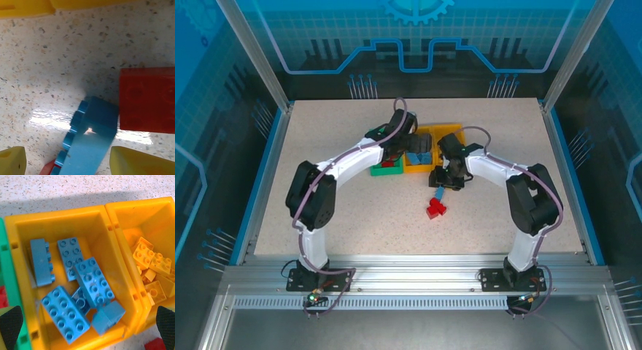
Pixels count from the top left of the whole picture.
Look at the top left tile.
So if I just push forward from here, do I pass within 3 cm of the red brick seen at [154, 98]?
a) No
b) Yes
a
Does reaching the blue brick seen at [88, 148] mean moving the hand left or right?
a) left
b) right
b
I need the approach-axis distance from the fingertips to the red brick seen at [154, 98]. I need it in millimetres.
6 mm
